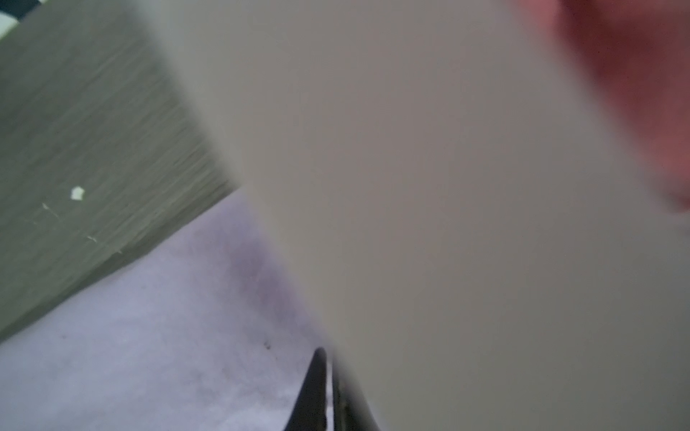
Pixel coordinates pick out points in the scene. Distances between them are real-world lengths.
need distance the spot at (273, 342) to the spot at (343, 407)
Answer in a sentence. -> Taking depth into account, the spot at (273, 342) and the spot at (343, 407) are 6.2 cm apart.
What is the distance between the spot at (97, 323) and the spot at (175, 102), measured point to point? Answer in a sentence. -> The spot at (97, 323) and the spot at (175, 102) sit about 11.4 cm from each other.
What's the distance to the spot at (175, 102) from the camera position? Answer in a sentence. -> Relative to the camera, the spot at (175, 102) sits at a depth of 13.0 cm.
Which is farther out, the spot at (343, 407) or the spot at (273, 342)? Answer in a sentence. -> Ranking the spot at (343, 407) and the spot at (273, 342) by depth, the farther comes out as the spot at (273, 342).
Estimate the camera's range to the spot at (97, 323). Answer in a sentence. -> The spot at (97, 323) lies at roughly 12.3 cm from the camera.
